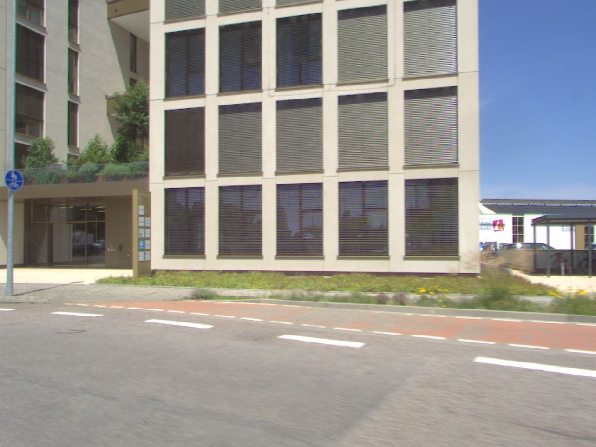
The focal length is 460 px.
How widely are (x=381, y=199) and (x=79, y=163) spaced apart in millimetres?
17313

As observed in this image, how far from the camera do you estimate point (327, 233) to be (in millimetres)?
19221

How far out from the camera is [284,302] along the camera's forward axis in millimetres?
11707

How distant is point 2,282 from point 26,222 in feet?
41.9

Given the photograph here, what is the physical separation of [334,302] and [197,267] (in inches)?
435

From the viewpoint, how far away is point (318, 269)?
19.3 m

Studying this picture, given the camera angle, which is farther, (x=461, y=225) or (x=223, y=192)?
(x=223, y=192)

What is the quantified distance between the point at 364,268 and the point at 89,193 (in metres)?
15.1

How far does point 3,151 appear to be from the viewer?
2647cm

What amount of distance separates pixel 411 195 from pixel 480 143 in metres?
3.22

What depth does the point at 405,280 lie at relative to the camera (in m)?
16.2

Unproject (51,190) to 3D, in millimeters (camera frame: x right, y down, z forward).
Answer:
(-13415, -1708, 24561)

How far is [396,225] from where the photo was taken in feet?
61.0

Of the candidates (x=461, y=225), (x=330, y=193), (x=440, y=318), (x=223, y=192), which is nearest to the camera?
(x=440, y=318)

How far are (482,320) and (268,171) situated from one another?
42.4 ft

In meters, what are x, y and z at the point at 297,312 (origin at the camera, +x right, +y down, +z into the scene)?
(-0.01, 1.79, 9.47)

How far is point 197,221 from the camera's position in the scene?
68.5ft

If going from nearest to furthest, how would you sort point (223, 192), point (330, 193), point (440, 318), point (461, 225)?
point (440, 318), point (461, 225), point (330, 193), point (223, 192)

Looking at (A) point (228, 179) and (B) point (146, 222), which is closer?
(B) point (146, 222)

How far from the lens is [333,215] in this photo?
62.9 feet

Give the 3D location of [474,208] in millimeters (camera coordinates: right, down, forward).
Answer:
(6861, -567, 17943)

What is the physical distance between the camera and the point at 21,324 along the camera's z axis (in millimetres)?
7787

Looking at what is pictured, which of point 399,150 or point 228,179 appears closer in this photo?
point 399,150
